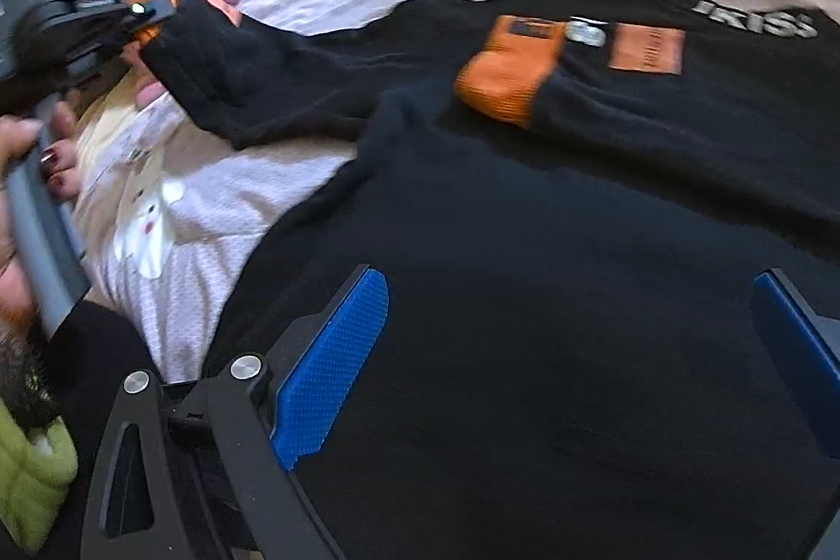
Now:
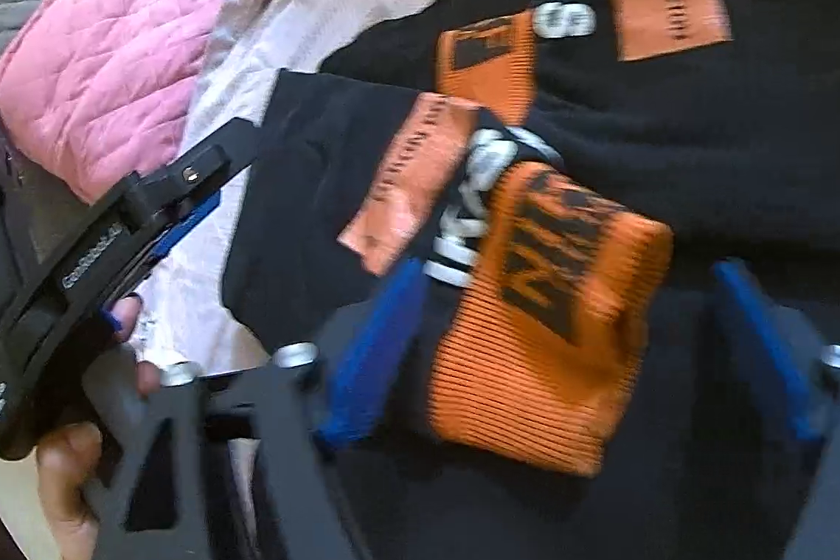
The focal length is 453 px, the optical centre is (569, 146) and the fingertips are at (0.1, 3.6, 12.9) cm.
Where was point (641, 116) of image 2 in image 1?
[613, 94]
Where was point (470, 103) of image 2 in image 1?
[518, 55]
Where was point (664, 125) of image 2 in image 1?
[625, 101]
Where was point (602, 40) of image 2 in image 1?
[603, 52]
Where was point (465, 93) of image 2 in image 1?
[514, 50]
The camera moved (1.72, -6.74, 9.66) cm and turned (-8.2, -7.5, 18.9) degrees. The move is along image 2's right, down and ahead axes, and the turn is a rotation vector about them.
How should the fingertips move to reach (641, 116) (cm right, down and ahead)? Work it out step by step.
In image 1: (613, 94)
Lens distortion: small
With the camera's turn undone = (613, 94) rotated by (8.2, 7.5, -18.9) degrees = (644, 4)
Disparity in y = 4 - 116 = -112 px
Pixels from centre = 4 - 146 = -142 px
Depth = (focal length * move down - pixels from centre * move ahead) / disparity = (453 * (-6.74) - (-142) * 9.66) / (-112) = (-3053.22 - (-1371.72)) / (-112) = -1681.5 / (-112) = 15.0 cm
Right of the camera = (x - centre x) * depth / focal length = (641 - 569) * 15.0 / 453 = 2.4 cm
Down from the camera = (y - centre y) * depth / focal length = (116 - 146) * 15.0 / 453 = -1.0 cm
Offset = (right, down, depth) - fingertips = (2.4, -1.0, 15.0) - (0.1, 3.6, 12.9) = (2.3, -4.6, 2.1) cm
Between the fingers? no
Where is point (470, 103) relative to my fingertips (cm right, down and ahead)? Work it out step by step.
In image 1: (518, 55)
Lens distortion: small
With the camera's turn undone = (518, 55) rotated by (8.2, 7.5, -18.9) degrees = (538, 0)
Disparity in y = 0 - 103 = -103 px
Pixels from centre = 0 - 146 = -146 px
Depth = (focal length * move down - pixels from centre * move ahead) / disparity = (453 * (-6.74) - (-146) * 9.66) / (-103) = (-3053.22 - (-1410.36)) / (-103) = -1642.86 / (-103) = 16.0 cm
Right of the camera = (x - centre x) * depth / focal length = (470 - 569) * 16.0 / 453 = -3.5 cm
Down from the camera = (y - centre y) * depth / focal length = (103 - 146) * 16.0 / 453 = -1.5 cm
Offset = (right, down, depth) - fingertips = (-3.5, -1.5, 16.0) - (0.1, 3.6, 12.9) = (-3.6, -5.1, 3.1) cm
Between the fingers? no
